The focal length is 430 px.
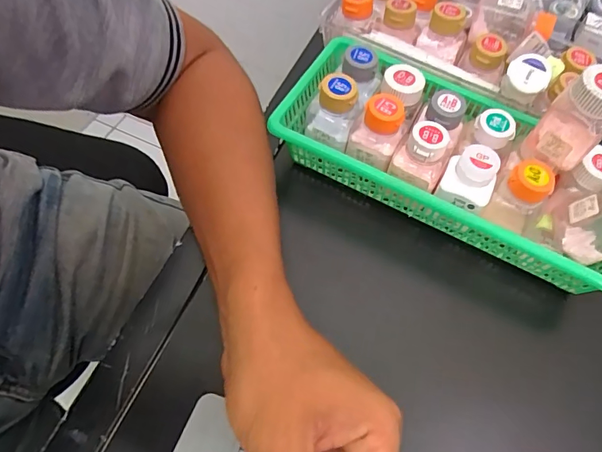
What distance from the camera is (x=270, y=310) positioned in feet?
0.79

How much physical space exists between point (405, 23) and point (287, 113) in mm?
147

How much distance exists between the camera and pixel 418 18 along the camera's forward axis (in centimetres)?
41.2

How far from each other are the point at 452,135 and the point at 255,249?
20.4 cm

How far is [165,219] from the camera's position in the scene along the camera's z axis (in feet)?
1.73

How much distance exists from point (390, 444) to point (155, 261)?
0.35 m

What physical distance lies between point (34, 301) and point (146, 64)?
0.27 metres

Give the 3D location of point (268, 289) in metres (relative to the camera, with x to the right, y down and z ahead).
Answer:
(-0.018, 0.037, 0.249)

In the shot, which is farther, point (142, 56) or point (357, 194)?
point (357, 194)

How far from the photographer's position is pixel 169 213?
0.55m

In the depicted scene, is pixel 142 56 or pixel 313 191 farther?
pixel 313 191

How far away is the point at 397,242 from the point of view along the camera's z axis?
0.40m

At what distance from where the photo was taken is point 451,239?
36.4 centimetres

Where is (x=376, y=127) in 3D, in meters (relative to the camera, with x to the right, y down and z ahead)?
(0.060, -0.078, 0.336)

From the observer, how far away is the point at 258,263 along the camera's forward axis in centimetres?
26.1

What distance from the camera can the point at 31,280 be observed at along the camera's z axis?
0.44 metres

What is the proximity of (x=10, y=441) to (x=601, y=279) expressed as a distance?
1.820 ft

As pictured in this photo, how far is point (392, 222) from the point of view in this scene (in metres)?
0.39

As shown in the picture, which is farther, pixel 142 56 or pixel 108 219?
pixel 108 219

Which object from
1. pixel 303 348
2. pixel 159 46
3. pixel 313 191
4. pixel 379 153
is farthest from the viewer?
pixel 313 191

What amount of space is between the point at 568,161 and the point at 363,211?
170 mm

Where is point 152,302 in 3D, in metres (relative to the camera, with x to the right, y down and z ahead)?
(-0.109, 0.057, 0.328)

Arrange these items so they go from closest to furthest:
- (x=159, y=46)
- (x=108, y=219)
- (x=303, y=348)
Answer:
(x=303, y=348), (x=159, y=46), (x=108, y=219)
